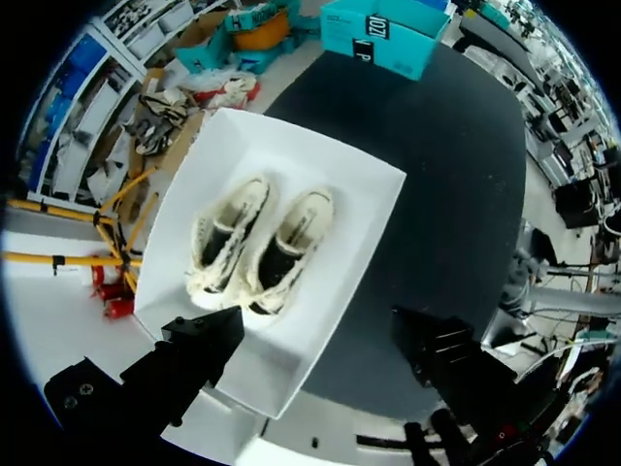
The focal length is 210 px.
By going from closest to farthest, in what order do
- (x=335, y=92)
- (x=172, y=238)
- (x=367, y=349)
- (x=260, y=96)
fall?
(x=172, y=238) < (x=367, y=349) < (x=335, y=92) < (x=260, y=96)

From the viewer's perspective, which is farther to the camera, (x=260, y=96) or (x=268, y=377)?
(x=260, y=96)

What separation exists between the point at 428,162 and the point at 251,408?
542 millimetres

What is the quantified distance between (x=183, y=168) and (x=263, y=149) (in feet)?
0.524

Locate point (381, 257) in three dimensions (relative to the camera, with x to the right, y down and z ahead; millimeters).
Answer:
(119, 35, 355)

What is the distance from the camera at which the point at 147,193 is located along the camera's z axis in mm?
1193

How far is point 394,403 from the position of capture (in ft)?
1.070

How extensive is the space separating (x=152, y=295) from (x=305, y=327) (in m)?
0.284

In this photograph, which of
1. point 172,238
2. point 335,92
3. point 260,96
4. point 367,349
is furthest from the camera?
point 260,96

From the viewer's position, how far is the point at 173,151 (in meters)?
1.141

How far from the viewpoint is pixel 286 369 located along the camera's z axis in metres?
0.334

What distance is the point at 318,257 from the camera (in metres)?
0.355

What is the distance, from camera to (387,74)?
1.281 feet

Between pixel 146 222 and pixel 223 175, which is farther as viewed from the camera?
pixel 146 222

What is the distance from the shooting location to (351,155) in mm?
247

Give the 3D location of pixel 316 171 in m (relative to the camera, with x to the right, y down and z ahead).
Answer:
(0.003, -0.117, 0.348)

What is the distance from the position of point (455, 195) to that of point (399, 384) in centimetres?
42.5

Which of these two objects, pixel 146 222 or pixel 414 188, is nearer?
pixel 414 188

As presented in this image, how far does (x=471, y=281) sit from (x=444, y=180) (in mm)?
226

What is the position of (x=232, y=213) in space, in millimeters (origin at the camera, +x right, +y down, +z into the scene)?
(-137, -41, 317)

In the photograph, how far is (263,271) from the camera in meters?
0.295

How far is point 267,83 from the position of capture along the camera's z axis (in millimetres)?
1172

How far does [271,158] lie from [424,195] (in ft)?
1.013
